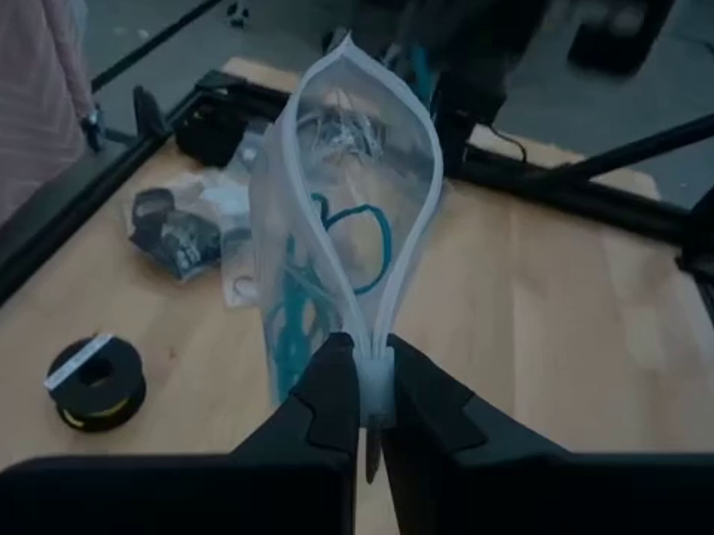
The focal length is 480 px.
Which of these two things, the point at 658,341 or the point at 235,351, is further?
the point at 658,341

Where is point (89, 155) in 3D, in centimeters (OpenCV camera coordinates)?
(-89.1, -37.5, 154.6)

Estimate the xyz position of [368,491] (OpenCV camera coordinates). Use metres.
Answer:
(0.008, 0.173, 0.370)

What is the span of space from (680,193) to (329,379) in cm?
278.7

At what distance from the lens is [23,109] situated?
115.0 cm

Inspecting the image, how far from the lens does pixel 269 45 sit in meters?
2.690

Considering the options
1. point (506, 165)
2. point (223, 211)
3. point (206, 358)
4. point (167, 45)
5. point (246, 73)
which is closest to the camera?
point (206, 358)

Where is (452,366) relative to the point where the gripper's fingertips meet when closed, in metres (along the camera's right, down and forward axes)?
(0.089, 0.076, 0.363)

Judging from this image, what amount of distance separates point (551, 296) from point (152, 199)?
0.469 meters

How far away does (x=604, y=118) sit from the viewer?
9.170 ft

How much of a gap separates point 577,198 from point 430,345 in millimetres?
376

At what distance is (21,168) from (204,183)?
3.212 feet

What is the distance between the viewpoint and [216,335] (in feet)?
1.435

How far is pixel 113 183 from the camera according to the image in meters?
0.536

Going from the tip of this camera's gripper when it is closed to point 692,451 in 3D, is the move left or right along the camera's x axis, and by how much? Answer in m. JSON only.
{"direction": "right", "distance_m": 0.310}

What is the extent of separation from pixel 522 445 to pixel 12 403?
1.377 ft

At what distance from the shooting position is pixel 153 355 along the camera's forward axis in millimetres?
409

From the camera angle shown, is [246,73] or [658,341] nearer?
[658,341]

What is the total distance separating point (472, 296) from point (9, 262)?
467 mm

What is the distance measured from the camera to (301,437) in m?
0.061

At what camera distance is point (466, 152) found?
712 millimetres

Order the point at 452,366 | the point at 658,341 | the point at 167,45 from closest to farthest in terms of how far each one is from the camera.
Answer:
the point at 452,366
the point at 658,341
the point at 167,45

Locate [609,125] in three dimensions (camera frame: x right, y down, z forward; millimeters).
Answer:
(1388, -785, 2745)

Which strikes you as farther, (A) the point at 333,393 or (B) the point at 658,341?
(B) the point at 658,341

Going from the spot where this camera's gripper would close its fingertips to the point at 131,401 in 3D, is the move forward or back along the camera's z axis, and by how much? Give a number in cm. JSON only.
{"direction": "forward", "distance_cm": 25.4}

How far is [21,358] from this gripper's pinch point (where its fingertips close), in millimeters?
395

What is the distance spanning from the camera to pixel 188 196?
541 mm
